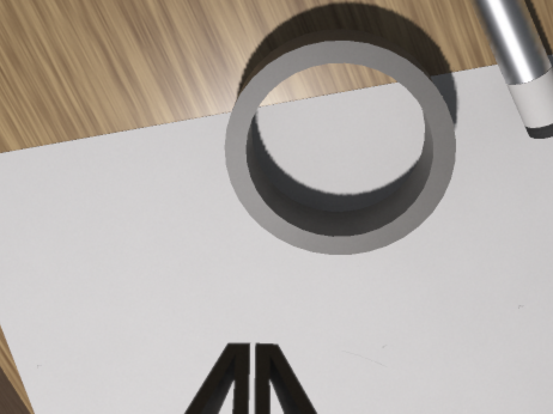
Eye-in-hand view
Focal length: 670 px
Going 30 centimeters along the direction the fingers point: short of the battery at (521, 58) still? Nope.
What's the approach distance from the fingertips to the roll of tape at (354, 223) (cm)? 16 centimeters.
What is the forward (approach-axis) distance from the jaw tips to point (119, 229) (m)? 0.18 meters.
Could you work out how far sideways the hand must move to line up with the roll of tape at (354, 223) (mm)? Right by 43 millimeters.
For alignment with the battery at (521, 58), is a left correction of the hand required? Nope.
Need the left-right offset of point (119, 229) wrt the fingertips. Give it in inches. Left by 3 inches.
